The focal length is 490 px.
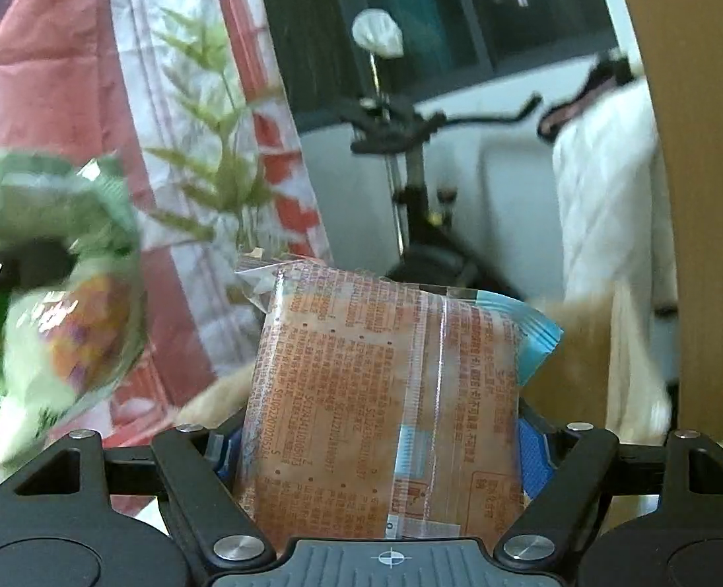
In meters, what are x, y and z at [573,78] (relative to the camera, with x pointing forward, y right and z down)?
(1.081, 0.532, -0.545)

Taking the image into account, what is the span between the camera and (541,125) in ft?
3.207

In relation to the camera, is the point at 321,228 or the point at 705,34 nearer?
the point at 705,34

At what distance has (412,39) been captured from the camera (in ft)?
5.452

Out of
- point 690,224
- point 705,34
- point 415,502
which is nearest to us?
point 415,502

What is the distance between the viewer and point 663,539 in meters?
0.051

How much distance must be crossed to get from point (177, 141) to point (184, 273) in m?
0.300

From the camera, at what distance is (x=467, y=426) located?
113 mm

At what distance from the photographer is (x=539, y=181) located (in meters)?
1.316

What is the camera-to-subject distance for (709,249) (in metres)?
0.473

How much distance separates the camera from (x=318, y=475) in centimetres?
10.5

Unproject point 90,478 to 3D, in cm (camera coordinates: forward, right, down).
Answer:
(6.9, -4.5, 3.1)

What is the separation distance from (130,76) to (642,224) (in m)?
1.062

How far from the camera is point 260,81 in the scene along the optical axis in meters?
1.120

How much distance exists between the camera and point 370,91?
1779 mm

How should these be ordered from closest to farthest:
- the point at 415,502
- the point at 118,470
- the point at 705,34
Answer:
the point at 118,470 → the point at 415,502 → the point at 705,34

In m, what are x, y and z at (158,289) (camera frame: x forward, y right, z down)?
(1.032, -0.452, -0.008)

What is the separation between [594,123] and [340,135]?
1.077m

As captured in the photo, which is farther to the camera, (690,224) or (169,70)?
(169,70)

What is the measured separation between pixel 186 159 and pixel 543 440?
1.091m

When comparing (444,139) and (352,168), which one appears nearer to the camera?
(444,139)

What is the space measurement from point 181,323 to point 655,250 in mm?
966

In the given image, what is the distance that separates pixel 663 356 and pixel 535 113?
76.3 centimetres
